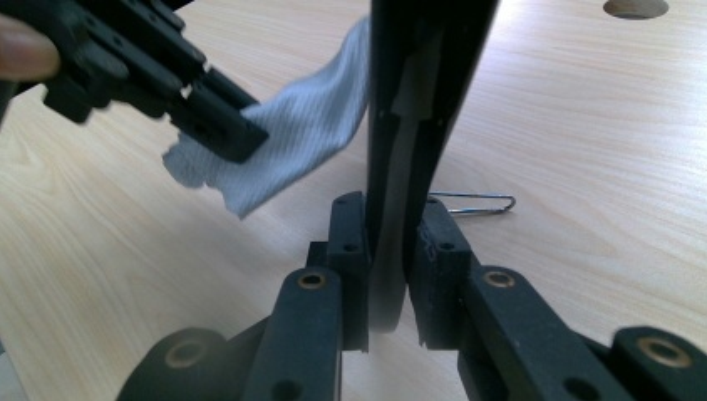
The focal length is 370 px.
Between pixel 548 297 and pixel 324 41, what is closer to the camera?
pixel 548 297

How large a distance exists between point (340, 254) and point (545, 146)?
217 millimetres

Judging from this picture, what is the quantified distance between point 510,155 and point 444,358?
141 mm

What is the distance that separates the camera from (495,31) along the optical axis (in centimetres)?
34.6

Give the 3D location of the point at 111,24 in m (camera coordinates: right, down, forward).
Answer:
(-0.106, -0.077, 0.158)

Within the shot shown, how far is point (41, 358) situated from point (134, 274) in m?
0.062

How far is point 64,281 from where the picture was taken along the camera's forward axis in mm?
238

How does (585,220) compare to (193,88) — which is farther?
(585,220)

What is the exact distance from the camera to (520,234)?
20.4 cm

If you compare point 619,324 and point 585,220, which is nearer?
point 619,324

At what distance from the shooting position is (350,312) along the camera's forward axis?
7.6 centimetres

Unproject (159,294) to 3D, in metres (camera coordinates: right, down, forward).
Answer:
(-0.117, 0.057, 0.218)

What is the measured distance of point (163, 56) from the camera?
6.80 inches

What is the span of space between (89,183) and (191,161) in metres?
0.180

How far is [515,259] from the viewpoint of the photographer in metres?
0.195

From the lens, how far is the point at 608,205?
0.676 ft

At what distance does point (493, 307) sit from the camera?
0.204 feet

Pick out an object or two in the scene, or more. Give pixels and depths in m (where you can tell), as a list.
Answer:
- wire clip (473, 203)
- black glossy panel (423, 76): 0.056 m
